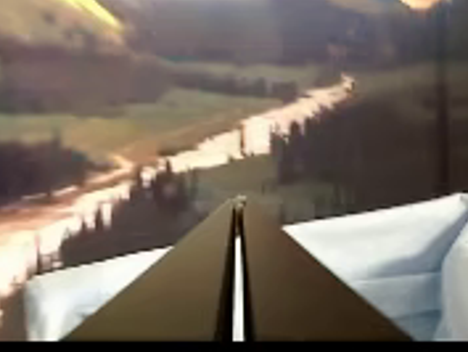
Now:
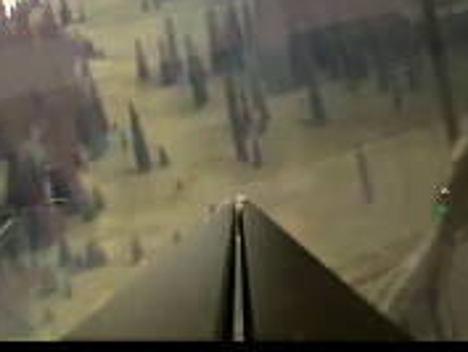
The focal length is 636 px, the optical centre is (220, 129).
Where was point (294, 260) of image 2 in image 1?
on the gripper
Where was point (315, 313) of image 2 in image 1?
on the gripper
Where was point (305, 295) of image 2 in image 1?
on the gripper
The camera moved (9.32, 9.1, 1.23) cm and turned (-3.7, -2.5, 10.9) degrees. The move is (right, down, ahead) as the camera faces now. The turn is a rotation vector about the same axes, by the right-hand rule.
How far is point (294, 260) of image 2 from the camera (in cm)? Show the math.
Match in image 1: it moves with the camera, so can't triangulate
Depth ≈ 12.8 cm
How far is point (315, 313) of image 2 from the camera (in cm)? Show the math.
Match in image 1: it moves with the camera, so can't triangulate
Depth ≈ 10.6 cm
